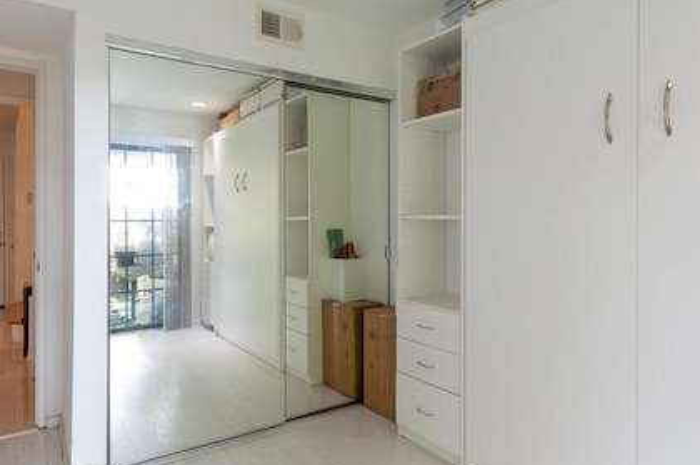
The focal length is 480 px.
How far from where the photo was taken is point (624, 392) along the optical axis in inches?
66.2

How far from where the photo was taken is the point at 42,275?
285 centimetres

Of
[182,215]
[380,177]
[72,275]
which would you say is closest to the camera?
[72,275]

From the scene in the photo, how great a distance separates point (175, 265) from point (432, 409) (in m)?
1.57

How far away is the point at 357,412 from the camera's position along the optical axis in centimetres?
311

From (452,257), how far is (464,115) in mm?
966

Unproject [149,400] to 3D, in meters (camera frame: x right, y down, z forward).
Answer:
(-1.07, 0.89, 2.57)

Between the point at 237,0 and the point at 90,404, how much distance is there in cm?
217

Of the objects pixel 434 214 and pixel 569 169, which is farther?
pixel 434 214

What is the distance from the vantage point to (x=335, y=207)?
311cm

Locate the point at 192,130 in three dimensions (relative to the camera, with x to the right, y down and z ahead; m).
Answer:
(-0.87, -0.57, 2.64)

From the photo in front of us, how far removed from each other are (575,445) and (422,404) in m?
0.89

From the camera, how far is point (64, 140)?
276 cm

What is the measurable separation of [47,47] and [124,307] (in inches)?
60.1

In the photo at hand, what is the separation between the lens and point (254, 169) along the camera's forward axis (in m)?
2.82

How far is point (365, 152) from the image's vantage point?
3.24 metres

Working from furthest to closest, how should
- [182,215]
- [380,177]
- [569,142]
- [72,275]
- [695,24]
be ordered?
[380,177], [182,215], [72,275], [569,142], [695,24]

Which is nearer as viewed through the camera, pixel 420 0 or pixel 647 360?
pixel 647 360

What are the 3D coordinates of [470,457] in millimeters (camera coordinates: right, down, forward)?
(554, 1032, 2262)

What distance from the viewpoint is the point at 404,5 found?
2.82m

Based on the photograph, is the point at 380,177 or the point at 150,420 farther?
the point at 380,177

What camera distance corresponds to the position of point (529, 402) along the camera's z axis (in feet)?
6.53

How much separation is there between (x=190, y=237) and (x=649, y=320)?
2.18 m
